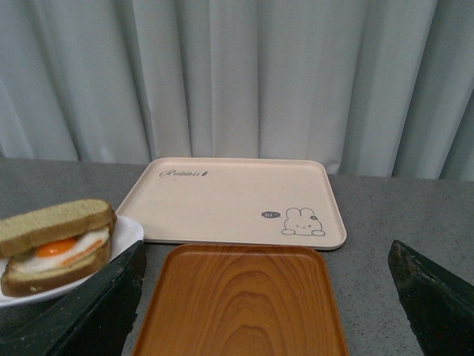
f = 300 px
After a 15 cm push forward along its pointing axis, is the end effector still shy of the rabbit tray seen at [229, 201]? Return a boolean.
Answer: True
what correction lines the end effector up with the wooden tray seen at [237, 304]? horizontal and vertical
Answer: 0.8 cm left; 23.8 cm down.
Tell me the gap between the fingertips and the plate seen at [132, 229].
Answer: Around 36.2 cm.
How far across, left or right, is the rabbit tray seen at [229, 201] from the jaws?
Answer: 2.4 cm left.
What's the z-distance of the wooden tray seen at [237, 304] from the camera?
Answer: Around 35.7 cm.
